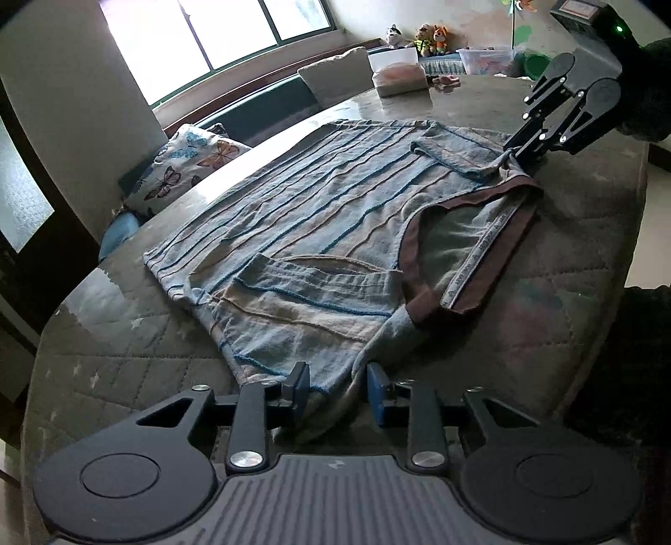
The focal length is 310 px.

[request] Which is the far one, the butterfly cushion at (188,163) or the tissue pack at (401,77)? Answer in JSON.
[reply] {"result": "butterfly cushion"}
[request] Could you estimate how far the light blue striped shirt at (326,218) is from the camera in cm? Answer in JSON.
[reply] {"result_cm": 29.6}
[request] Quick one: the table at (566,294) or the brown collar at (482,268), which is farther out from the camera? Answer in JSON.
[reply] {"result": "brown collar"}
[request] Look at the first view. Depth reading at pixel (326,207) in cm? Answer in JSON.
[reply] {"result_cm": 31.2}
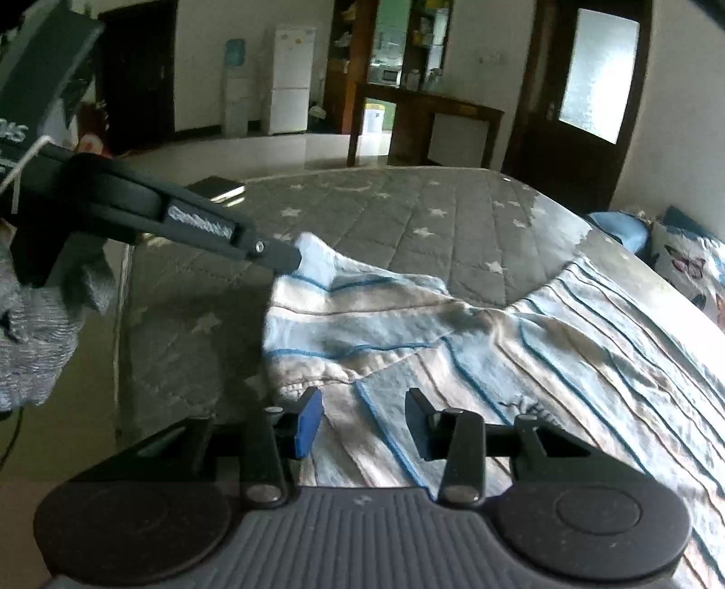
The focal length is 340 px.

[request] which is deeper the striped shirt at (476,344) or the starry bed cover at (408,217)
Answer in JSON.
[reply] {"result": "starry bed cover"}
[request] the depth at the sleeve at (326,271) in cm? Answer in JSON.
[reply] {"result_cm": 24.4}
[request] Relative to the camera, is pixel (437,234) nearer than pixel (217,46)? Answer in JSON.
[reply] {"result": true}
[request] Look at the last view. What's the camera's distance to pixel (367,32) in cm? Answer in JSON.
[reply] {"result_cm": 306.8}
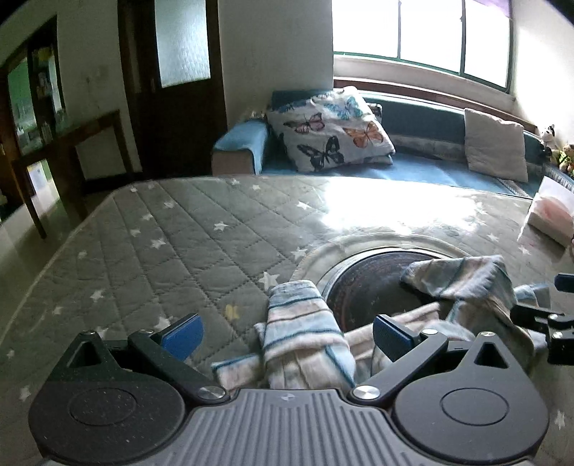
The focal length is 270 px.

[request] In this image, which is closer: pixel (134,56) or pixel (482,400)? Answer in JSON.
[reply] {"result": "pixel (482,400)"}
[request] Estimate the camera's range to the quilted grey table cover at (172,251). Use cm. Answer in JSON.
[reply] {"result_cm": 35.3}
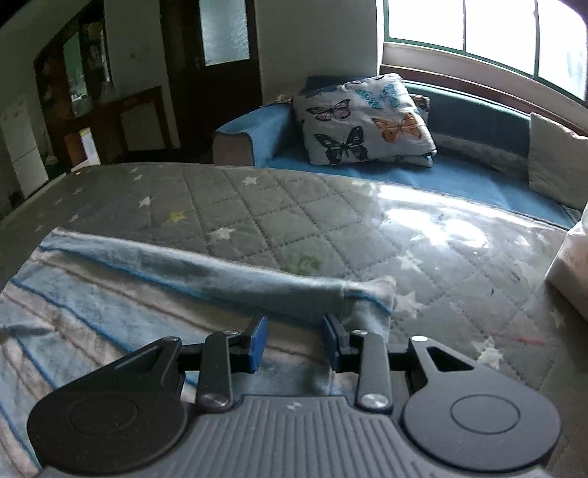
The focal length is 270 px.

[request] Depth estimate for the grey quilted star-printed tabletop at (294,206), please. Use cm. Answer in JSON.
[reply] {"result_cm": 28.0}
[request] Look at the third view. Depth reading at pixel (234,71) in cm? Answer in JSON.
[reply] {"result_cm": 153.3}
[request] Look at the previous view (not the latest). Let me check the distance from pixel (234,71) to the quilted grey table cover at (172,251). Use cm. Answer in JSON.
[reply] {"result_cm": 173.7}
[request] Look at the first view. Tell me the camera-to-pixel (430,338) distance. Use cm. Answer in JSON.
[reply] {"result_cm": 17.2}
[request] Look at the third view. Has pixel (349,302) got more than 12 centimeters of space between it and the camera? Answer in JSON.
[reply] {"result": true}
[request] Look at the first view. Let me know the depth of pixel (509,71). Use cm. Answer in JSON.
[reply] {"result_cm": 130.6}
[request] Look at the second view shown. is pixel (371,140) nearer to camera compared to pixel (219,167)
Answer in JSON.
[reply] {"result": false}
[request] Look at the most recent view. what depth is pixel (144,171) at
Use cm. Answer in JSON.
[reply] {"result_cm": 40.6}
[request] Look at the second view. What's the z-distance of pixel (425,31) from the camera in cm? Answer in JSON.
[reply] {"result_cm": 231.4}
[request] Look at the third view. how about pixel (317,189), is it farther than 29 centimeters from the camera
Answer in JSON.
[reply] {"result": true}
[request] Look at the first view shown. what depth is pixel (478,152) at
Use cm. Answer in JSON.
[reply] {"result_cm": 28.8}
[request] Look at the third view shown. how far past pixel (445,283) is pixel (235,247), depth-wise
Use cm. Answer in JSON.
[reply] {"result_cm": 9.2}
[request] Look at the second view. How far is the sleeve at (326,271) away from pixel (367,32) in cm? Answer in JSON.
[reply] {"result_cm": 443.6}
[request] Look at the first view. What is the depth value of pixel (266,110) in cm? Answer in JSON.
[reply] {"result_cm": 167.9}
